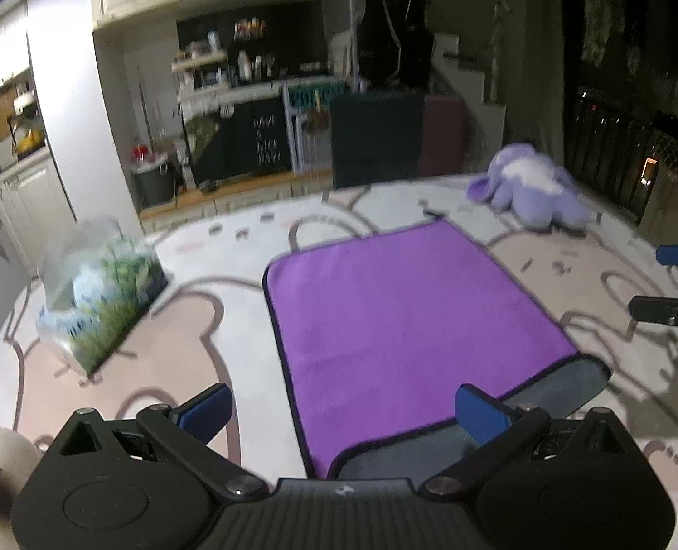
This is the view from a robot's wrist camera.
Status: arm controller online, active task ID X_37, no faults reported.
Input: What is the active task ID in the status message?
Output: X_37
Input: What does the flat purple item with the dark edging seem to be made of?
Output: Soft fabric
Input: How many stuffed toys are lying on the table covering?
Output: There is one stuffed toy on it.
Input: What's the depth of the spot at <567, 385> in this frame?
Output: 10in
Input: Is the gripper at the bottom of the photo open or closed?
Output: The gripper is open.
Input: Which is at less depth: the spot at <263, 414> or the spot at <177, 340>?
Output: The spot at <263, 414>
